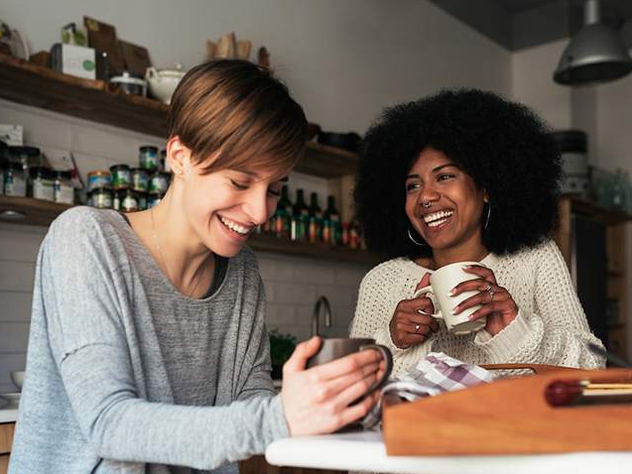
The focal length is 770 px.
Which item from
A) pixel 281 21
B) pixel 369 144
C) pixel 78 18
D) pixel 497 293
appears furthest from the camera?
pixel 281 21

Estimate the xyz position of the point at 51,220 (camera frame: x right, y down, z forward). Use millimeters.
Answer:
(-950, -59, 2776)

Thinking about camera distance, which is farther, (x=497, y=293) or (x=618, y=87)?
(x=618, y=87)

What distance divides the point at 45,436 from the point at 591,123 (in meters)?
5.85

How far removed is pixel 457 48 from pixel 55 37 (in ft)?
11.2

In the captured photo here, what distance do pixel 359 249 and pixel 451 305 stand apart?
7.99 ft

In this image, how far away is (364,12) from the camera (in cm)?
473

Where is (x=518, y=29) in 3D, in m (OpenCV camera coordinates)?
(1.64, -1.69, 6.23)

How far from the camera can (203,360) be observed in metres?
1.32

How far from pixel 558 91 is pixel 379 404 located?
5.52 meters

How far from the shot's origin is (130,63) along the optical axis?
10.5ft

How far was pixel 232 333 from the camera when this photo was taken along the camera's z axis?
4.50ft

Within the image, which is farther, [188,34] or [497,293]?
[188,34]

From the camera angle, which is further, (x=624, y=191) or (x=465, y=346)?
(x=624, y=191)

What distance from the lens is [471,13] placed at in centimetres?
576

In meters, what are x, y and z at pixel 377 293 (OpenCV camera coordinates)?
(0.17, 0.16, 2.18)

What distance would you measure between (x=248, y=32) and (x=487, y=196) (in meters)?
2.12

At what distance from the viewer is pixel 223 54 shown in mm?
3484

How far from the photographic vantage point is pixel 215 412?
2.96 feet

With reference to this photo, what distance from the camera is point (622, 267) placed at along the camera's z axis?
6034 millimetres

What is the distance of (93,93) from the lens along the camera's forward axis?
277 cm

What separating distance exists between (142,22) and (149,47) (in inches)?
4.3

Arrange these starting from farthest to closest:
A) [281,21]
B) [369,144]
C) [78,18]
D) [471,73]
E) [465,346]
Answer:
[471,73], [281,21], [78,18], [369,144], [465,346]
